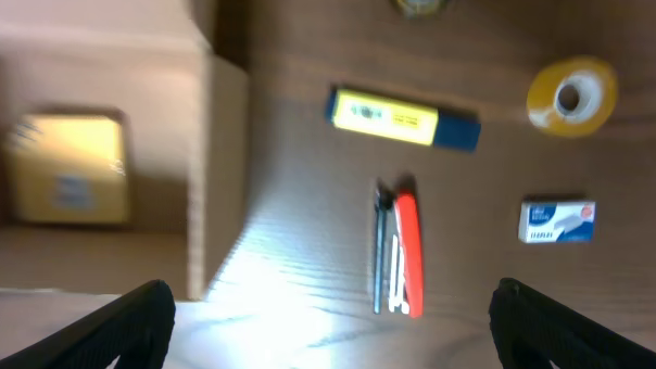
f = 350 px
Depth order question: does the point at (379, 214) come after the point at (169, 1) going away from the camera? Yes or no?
yes
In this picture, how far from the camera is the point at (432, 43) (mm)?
260
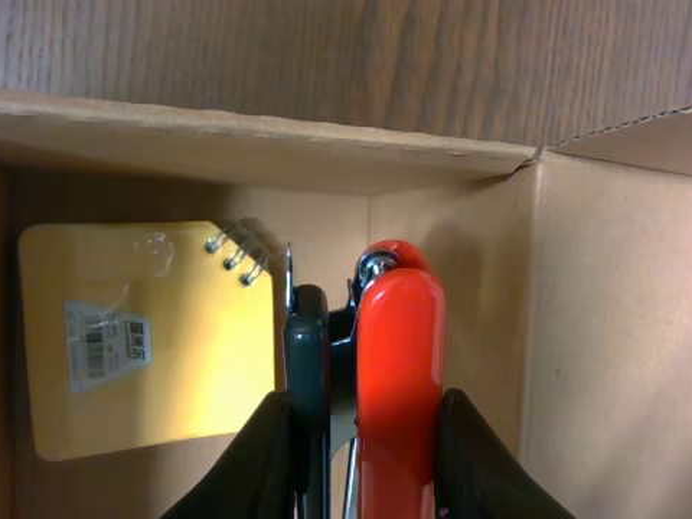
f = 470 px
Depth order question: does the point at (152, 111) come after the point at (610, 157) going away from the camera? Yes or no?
no
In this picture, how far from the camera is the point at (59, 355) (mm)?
155
